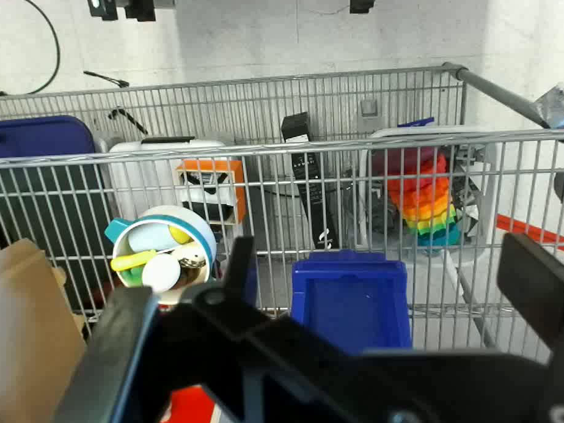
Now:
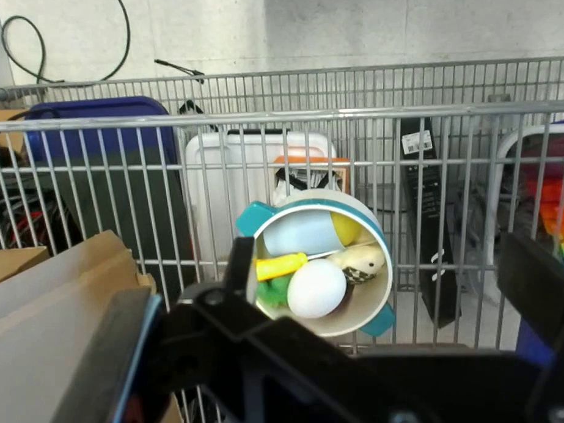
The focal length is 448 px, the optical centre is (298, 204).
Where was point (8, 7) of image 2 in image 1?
out of view
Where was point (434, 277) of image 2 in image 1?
[322, 251]
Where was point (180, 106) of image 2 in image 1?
[108, 114]
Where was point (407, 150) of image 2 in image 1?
[293, 149]
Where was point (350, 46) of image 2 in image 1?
[252, 57]
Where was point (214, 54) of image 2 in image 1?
[136, 66]
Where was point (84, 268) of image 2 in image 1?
[8, 266]
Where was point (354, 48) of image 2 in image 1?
[256, 59]
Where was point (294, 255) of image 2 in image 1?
[147, 252]
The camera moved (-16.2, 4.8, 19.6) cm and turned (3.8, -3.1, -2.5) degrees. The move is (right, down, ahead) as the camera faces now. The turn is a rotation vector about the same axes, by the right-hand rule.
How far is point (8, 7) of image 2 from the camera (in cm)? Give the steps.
Match in image 1: out of view, so can't triangulate
Depth by eye ≈ 114.5 cm
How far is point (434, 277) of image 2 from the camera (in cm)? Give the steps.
Match in image 1: (322, 251)
Lens distortion: small
With the camera's turn undone = (322, 251) rotated by (-3.8, 3.1, 2.5) degrees = (344, 283)
Shift in x = 344 - 434 = -90 px
Pixels from centre = 344 - 298 = 46 px
Depth = (focal length * move right - pixels from centre * move ahead) / shift = (448 * (-16.2) - 46 * 19.6) / (-90) = (-7257.6 - 901.6) / (-90) = -8159.2 / (-90) = 90.7 cm
